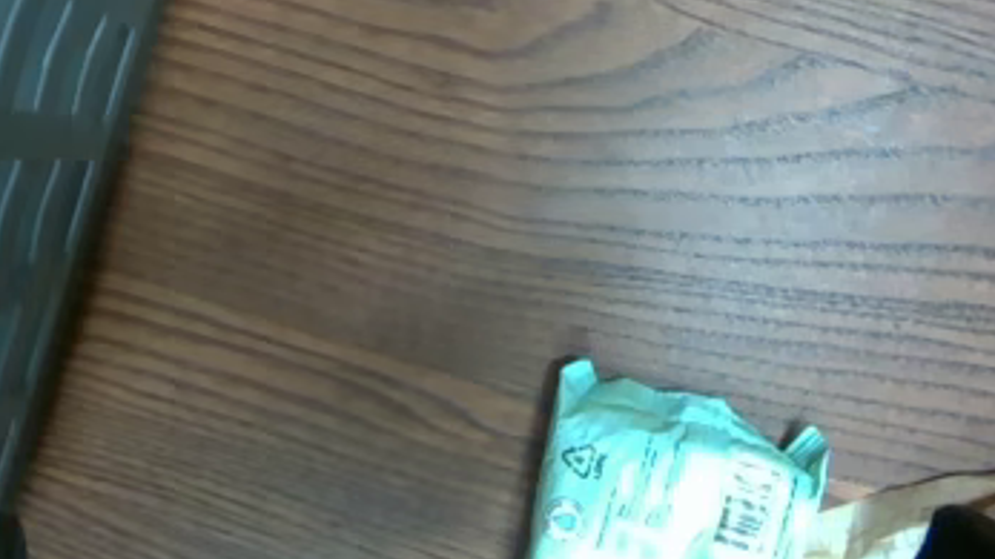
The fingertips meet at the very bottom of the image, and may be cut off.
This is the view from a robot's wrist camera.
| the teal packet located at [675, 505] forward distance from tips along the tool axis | 4.9in. |
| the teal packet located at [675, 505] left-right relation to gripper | Right. |
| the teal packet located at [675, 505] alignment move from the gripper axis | 2.4in right and 4.4in down. |
